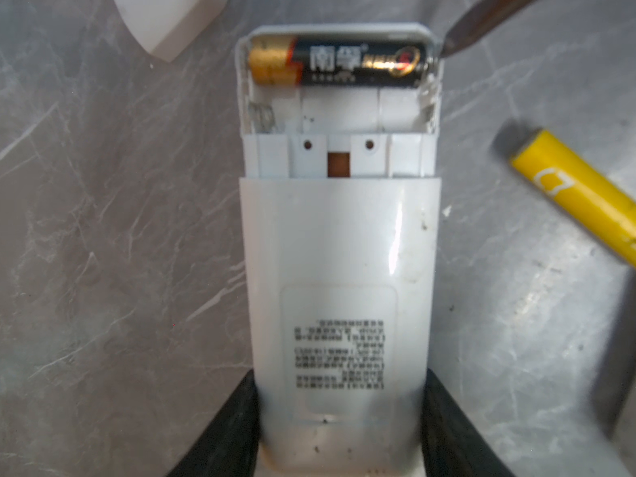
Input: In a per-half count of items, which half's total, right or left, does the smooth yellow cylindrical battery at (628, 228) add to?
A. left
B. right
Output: B
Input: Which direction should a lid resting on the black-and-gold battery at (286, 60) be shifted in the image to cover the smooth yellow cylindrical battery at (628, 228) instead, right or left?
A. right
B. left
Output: A
